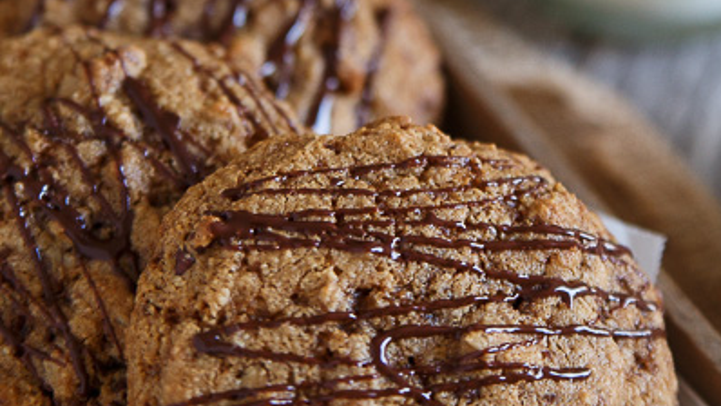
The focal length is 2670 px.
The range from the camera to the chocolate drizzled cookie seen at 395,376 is 35.2 cm.
